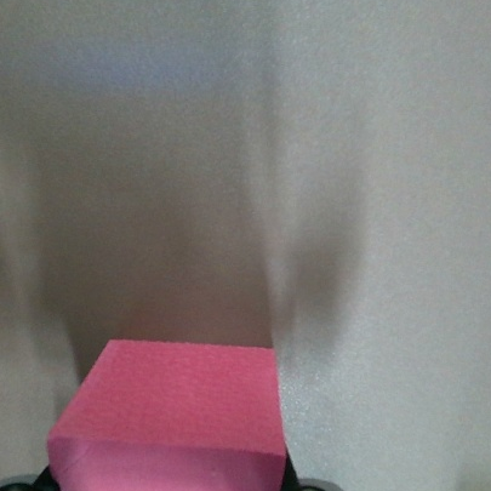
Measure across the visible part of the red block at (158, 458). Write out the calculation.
True size ≈ 5.8 cm
Opposite edges: (49, 458), (285, 458)
Apparent size = 285 - 49 = 236 px
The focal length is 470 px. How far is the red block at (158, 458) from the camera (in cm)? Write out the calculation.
Depth = focal length × true size / apparent size = 470 × 5.8 / 236 = 11.6 cm
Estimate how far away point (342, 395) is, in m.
0.174
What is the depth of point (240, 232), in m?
0.156
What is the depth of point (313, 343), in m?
0.168
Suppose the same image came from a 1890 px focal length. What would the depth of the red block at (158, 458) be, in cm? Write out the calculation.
Depth = focal length × true size / apparent size = 1890 × 5.8 / 236 = 46.4 cm
